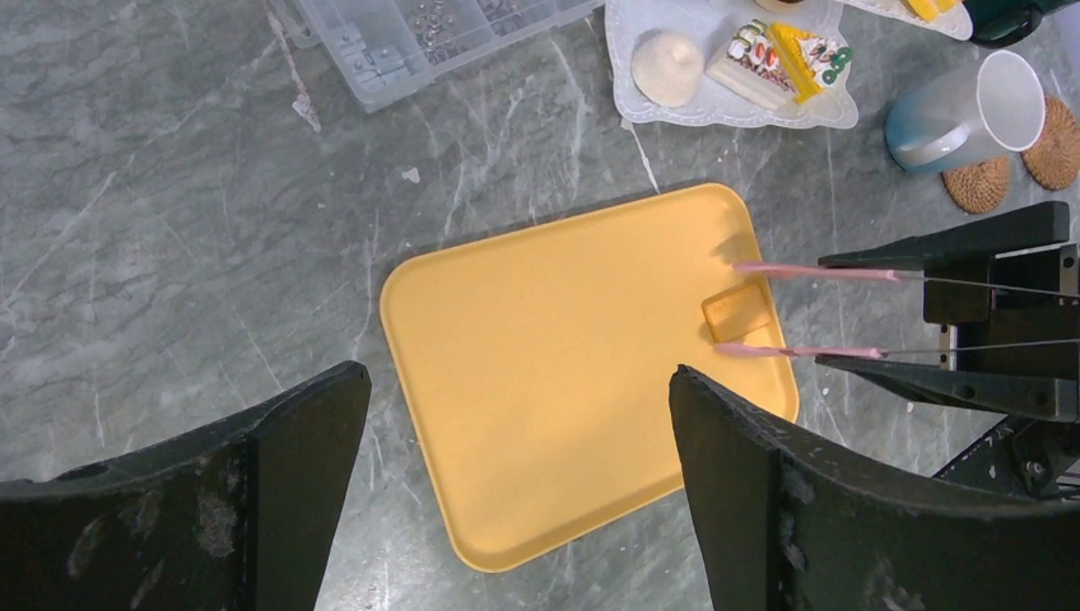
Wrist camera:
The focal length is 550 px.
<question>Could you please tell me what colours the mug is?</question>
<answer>The mug is white and blue.</answer>
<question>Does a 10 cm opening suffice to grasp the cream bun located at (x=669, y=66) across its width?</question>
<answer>Yes.</answer>
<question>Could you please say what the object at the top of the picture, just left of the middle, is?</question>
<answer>It is a clear plastic organiser box with compartments holding small parts.</answer>
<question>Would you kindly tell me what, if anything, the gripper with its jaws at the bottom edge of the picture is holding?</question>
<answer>It isn't holding anything between its jaws.</answer>
